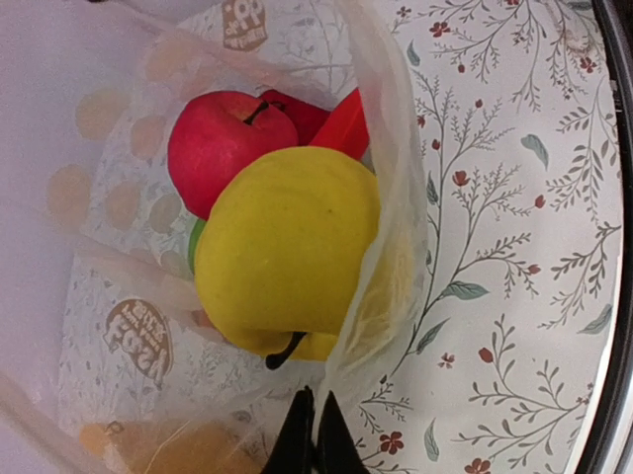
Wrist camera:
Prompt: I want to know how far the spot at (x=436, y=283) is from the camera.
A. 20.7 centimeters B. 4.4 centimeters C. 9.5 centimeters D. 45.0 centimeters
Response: A

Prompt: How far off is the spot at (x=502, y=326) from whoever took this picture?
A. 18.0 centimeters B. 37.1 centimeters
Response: A

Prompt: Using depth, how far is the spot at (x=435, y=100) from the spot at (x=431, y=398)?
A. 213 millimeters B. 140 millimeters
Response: A

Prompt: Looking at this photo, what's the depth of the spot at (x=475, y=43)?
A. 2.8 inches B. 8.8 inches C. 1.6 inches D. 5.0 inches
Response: B

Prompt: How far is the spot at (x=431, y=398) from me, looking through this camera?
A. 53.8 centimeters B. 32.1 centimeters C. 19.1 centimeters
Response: C

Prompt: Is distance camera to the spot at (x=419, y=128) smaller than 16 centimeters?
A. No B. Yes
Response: A

